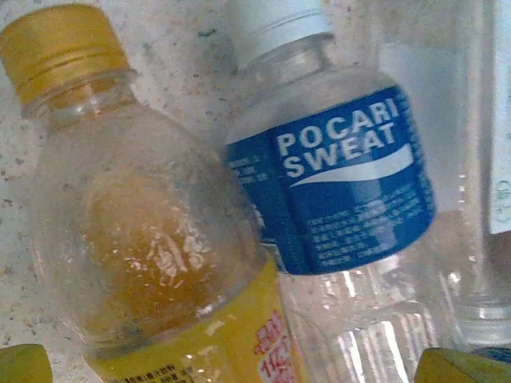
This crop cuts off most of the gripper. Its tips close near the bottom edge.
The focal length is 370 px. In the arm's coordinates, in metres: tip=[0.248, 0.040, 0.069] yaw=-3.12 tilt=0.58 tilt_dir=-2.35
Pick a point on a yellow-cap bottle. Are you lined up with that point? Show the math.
Yellow-cap bottle: at (160, 286)
Going straight down, the gripper lands at: (230, 364)
Error right in the picture: about -0.016 m
Error up in the picture: about 0.019 m
Picture right, in the arm's axes = (cos(yaw), sin(yaw)) = (cos(-3.12), sin(-3.12)) = (-1.000, -0.022)
Picture up, in the arm's axes = (-sin(yaw), cos(yaw)) = (0.022, -1.000)
Move = error right * picture right + error up * picture up = -0.016 * (-1.000, -0.022) + 0.019 * (0.022, -1.000) = (0.016, -0.019) m
Goal = tip + move = (0.248, 0.040) + (0.016, -0.019) = (0.264, 0.021) m
Distance to move = sqrt(0.016^2 + (-0.019)^2) = 0.025 m
Lined up (within 0.02 m)? 0.025 >= 0.02, so no
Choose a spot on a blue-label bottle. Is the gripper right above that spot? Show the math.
Blue-label bottle: at (341, 191)
Going straight down, the gripper lands at: (230, 364)
Error right in the picture: about 0.034 m
Error up in the picture: about 0.043 m
Picture right, in the arm's axes = (cos(yaw), sin(yaw)) = (cos(-3.12), sin(-3.12)) = (-1.000, -0.022)
Picture up, in the arm's axes = (-sin(yaw), cos(yaw)) = (0.022, -1.000)
Move = error right * picture right + error up * picture up = 0.034 * (-1.000, -0.022) + 0.043 * (0.022, -1.000) = (-0.033, -0.044) m
Goal = tip + move = (0.248, 0.040) + (-0.033, -0.044) = (0.215, -0.004) m
Distance to move = sqrt((-0.033)^2 + (-0.044)^2) = 0.055 m
Lined up (within 0.02 m)? 0.055 >= 0.02, so no
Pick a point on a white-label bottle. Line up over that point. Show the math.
White-label bottle: at (504, 143)
Going straight down, the gripper lands at: (230, 364)
Error right in the picture: about 0.117 m
Error up in the picture: about 0.062 m
Picture right, in the arm's axes = (cos(yaw), sin(yaw)) = (cos(-3.12), sin(-3.12)) = (-1.000, -0.022)
Picture up, in the arm's axes = (-sin(yaw), cos(yaw)) = (0.022, -1.000)
Move = error right * picture right + error up * picture up = 0.117 * (-1.000, -0.022) + 0.062 * (0.022, -1.000) = (-0.116, -0.065) m
Goal = tip + move = (0.248, 0.040) + (-0.116, -0.065) = (0.132, -0.025) m
Distance to move = sqrt((-0.116)^2 + (-0.065)^2) = 0.133 m
Lined up to begin with (within 0.02 m)? 0.133 >= 0.02, so no
